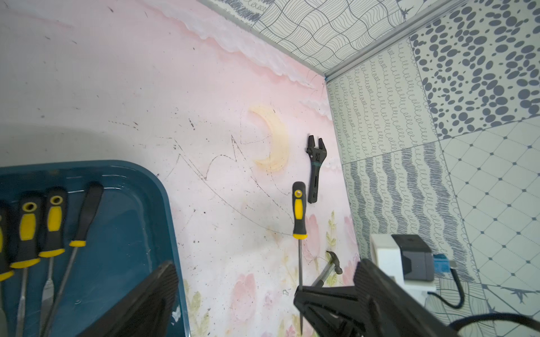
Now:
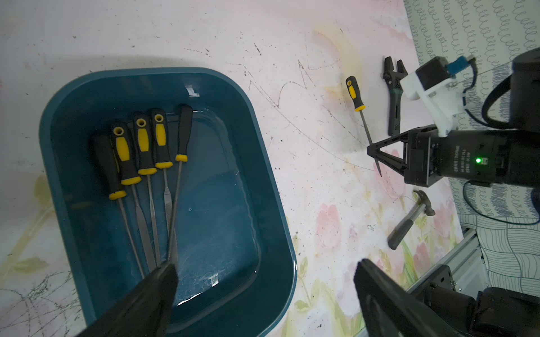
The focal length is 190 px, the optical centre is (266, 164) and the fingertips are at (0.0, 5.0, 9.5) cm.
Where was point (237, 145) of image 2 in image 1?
[152, 222]
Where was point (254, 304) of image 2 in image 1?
out of view
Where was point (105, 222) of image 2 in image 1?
out of view
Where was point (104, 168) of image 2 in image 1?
out of view
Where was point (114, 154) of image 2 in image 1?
out of view
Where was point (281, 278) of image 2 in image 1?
out of view
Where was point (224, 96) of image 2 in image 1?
[140, 182]
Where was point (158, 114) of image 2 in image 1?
[56, 196]
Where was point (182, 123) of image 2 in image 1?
[86, 205]
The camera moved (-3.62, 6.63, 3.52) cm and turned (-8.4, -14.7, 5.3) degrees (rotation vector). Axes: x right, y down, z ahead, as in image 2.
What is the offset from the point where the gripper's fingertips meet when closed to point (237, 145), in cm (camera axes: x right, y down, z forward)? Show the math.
In image 1: (152, 222)
Lens distortion: small, but non-square pixels can throw off triangulation
Estimated depth ≈ 24.6 cm
Right of the camera ≈ -3.7 cm
Down from the camera ≈ -2.3 cm
From the fingertips = (right, down, depth) − fingertips = (-3.7, -2.3, 24.6) − (0.0, 5.0, 9.5) = (-3.7, -7.3, 15.1) cm
Between the fingers? no
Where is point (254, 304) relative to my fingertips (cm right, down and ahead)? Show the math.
In image 1: out of view, so can't triangulate
Estimated depth ≈ 20.4 cm
Right of the camera ≈ -1.2 cm
Down from the camera ≈ 14.2 cm
From the fingertips = (right, down, depth) − fingertips = (-1.2, 14.2, 20.4) − (0.0, 5.0, 9.5) = (-1.2, 9.2, 10.9) cm
Between the fingers? no
